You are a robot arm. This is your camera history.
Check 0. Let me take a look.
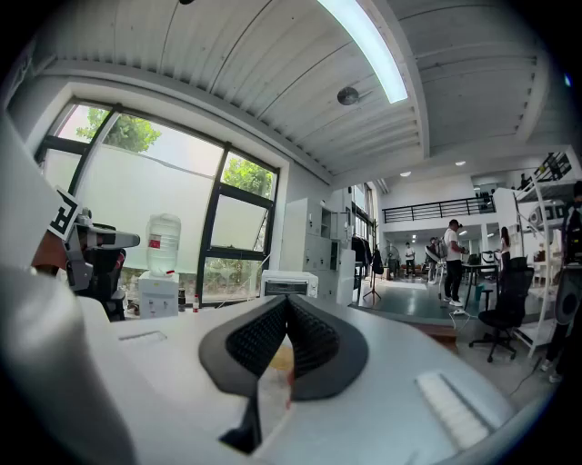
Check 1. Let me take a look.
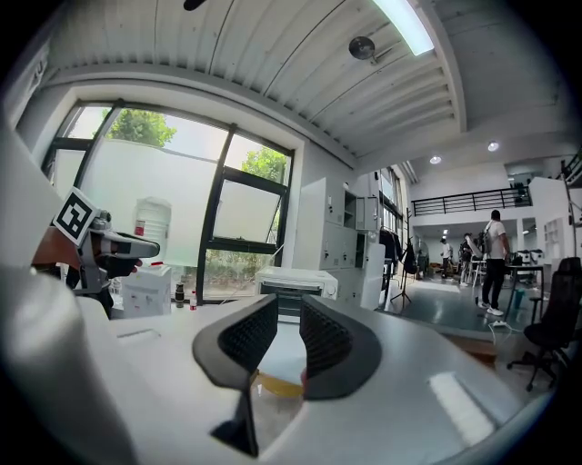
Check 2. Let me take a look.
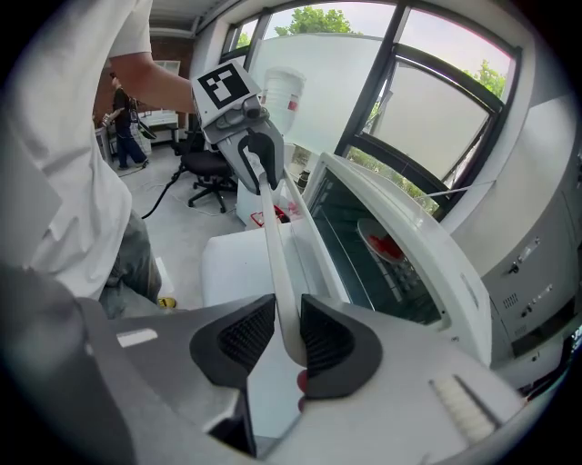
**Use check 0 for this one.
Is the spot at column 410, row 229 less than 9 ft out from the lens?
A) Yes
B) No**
B

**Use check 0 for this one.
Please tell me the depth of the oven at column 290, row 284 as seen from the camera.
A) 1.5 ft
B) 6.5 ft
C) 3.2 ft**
C

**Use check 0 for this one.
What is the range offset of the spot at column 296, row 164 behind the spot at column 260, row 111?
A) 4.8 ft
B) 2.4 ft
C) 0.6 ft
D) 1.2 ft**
B

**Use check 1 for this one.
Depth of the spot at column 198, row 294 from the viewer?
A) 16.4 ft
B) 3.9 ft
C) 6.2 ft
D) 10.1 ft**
B

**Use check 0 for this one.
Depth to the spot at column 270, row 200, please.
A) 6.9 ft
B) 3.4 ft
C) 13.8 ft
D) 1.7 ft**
A

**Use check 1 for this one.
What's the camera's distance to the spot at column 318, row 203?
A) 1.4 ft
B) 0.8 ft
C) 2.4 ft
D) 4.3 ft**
D

